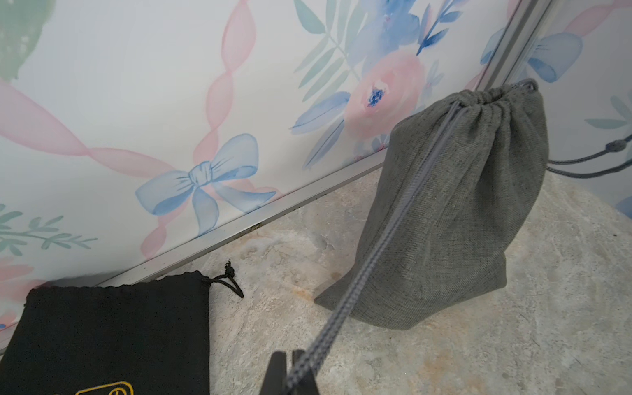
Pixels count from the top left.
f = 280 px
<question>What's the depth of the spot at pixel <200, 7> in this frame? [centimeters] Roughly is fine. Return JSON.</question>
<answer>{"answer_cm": 21}</answer>
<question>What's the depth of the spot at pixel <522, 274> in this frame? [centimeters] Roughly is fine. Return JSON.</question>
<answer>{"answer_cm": 34}</answer>
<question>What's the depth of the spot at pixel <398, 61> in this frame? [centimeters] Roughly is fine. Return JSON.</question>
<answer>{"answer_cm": 37}</answer>
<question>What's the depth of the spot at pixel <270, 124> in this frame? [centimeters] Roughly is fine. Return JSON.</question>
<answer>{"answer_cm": 32}</answer>
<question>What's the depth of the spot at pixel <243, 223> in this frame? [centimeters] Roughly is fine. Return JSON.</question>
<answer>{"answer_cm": 37}</answer>
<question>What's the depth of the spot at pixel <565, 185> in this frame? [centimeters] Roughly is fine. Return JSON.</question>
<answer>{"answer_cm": 42}</answer>
